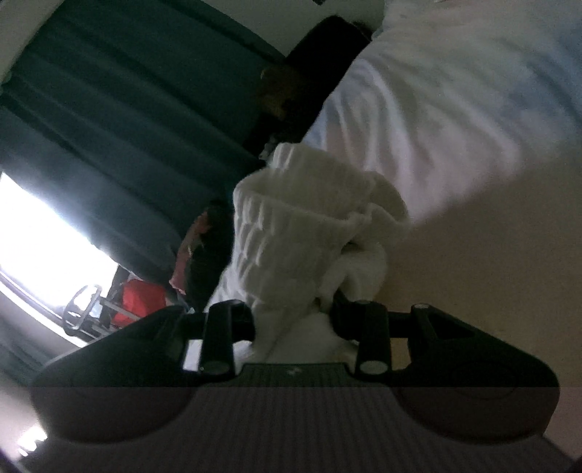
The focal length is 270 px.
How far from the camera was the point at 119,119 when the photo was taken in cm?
120.2

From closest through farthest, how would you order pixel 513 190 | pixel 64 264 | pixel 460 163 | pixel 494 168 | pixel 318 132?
1. pixel 513 190
2. pixel 494 168
3. pixel 460 163
4. pixel 318 132
5. pixel 64 264

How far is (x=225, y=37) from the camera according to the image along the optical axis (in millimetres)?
1355

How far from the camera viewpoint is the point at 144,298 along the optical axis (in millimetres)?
1150

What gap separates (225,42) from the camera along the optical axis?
4.468 feet

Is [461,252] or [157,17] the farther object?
[157,17]

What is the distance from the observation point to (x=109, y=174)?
48.27 inches

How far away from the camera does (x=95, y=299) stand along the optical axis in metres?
1.00

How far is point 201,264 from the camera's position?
3.334 ft

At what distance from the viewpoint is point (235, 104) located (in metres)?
1.45

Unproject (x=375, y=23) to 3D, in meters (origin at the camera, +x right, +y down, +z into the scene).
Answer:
(0.357, -0.913, 0.919)

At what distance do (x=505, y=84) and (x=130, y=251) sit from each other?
1.63 meters

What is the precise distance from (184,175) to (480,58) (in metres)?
1.45

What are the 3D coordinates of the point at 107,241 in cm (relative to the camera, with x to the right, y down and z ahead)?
(-105.7, 7.8, 125.5)

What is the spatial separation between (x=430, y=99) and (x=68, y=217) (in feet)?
5.56

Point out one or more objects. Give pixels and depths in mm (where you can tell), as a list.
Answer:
- bright window [44, 247]
- red bag [142, 298]: 1144 mm
- ribbed white cloth [291, 233]
- dark curtain [109, 109]: 1165 mm

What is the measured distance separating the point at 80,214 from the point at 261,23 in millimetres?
1535

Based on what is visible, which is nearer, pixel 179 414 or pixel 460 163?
pixel 179 414
